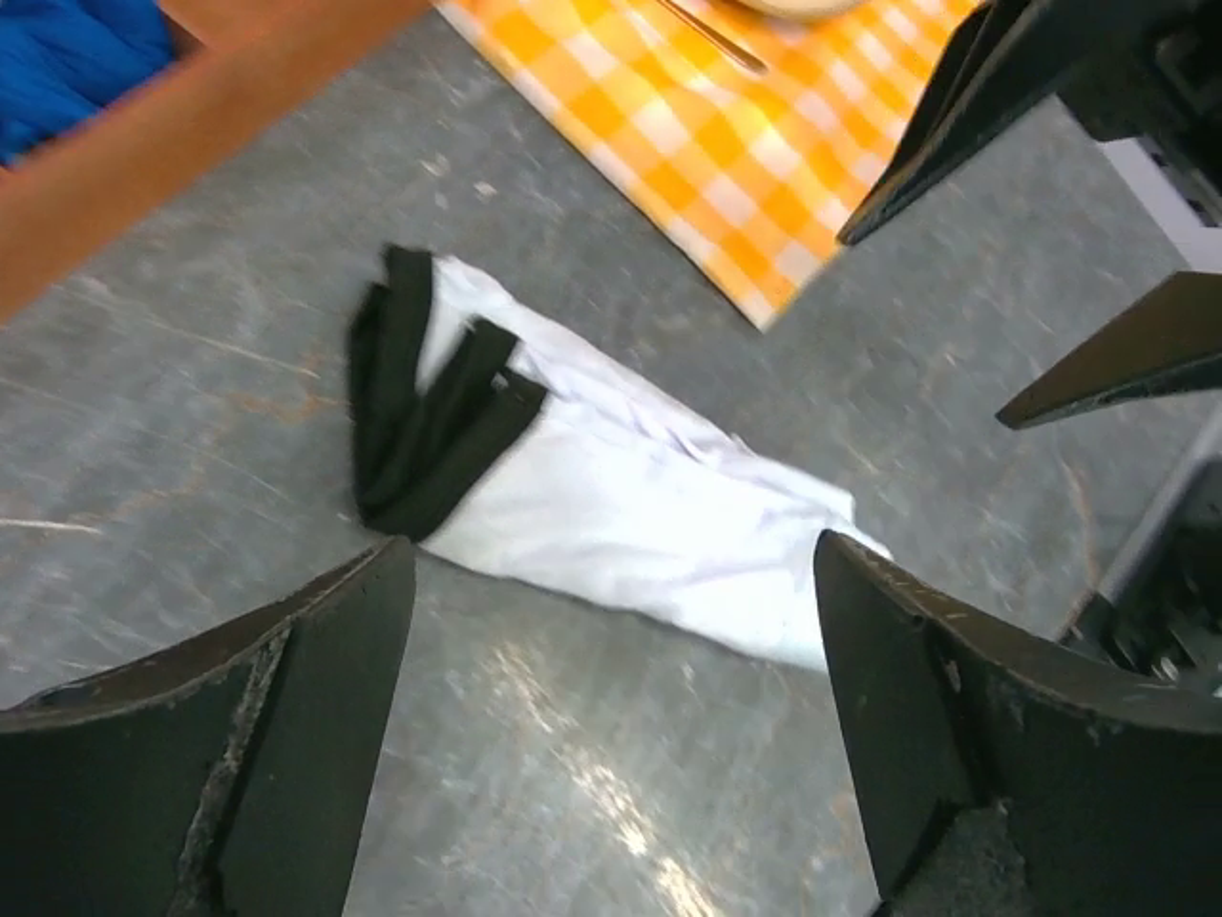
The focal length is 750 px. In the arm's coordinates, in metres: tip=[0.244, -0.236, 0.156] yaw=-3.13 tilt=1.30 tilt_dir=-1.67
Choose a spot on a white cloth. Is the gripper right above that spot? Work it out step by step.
White cloth: at (625, 505)
Where the gripper would land: (466, 656)
Gap right in the picture ≈ 0.054 m
Gap up in the picture ≈ 0.058 m
Picture right, in the arm's axes = (cos(yaw), sin(yaw)) = (cos(-3.13), sin(-3.13)) = (-1.000, -0.012)
Picture up, in the arm's axes = (-sin(yaw), cos(yaw)) = (0.012, -1.000)
Move = gap right × picture right + gap up × picture up = 0.054 × (-1.000, -0.012) + 0.058 × (0.012, -1.000) = (-0.053, -0.059) m
New position = tip + move = (0.244, -0.236) + (-0.053, -0.059) = (0.191, -0.295) m
Length of the move = √((-0.053)² + (-0.059)²) = 0.079 m
Lined up (within 0.02 m)? 0.079 ≥ 0.02, so no
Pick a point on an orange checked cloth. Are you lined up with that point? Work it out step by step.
Orange checked cloth: at (749, 163)
Where the gripper would land: (466, 656)
Gap right in the picture ≈ 0.132 m
Gap up in the picture ≈ 0.271 m
Picture right, in the arm's axes = (cos(yaw), sin(yaw)) = (cos(-3.13), sin(-3.13)) = (-1.000, -0.012)
Picture up, in the arm's axes = (-sin(yaw), cos(yaw)) = (0.012, -1.000)
Move = gap right × picture right + gap up × picture up = 0.132 × (-1.000, -0.012) + 0.271 × (0.012, -1.000) = (-0.129, -0.273) m
New position = tip + move = (0.244, -0.236) + (-0.129, -0.273) = (0.115, -0.509) m
Length of the move = √((-0.129)² + (-0.273)²) = 0.302 m
Lined up (within 0.02 m)? 0.302 ≥ 0.02, so no
